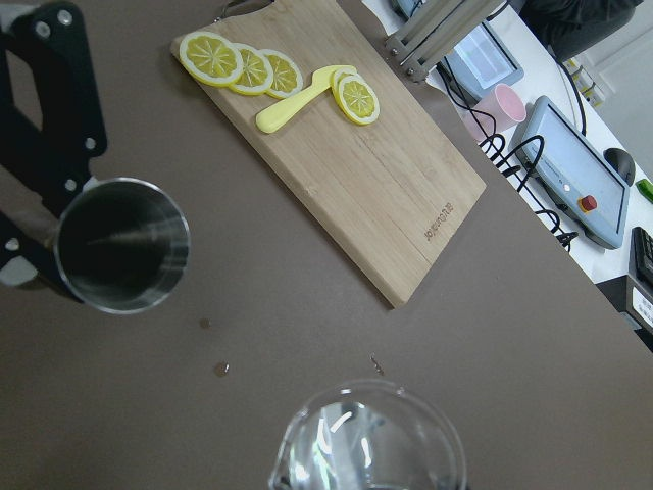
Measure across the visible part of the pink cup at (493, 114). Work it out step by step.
Actual size ≈ 6.5 cm
Edges: (482, 98), (504, 129)
Size in pixels = √((504 - 482)² + (129 - 98)²) = 38 px
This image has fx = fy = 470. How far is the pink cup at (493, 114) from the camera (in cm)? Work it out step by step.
Depth = focal length × actual size / size in pixels = 470 × 6.5 / 38 = 80.4 cm
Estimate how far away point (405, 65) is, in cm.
61.3
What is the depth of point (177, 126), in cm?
41.6
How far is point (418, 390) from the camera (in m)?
0.45
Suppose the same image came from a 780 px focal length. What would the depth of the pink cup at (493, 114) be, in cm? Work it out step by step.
Depth = focal length × actual size / size in pixels = 780 × 6.5 / 38 = 133.4 cm
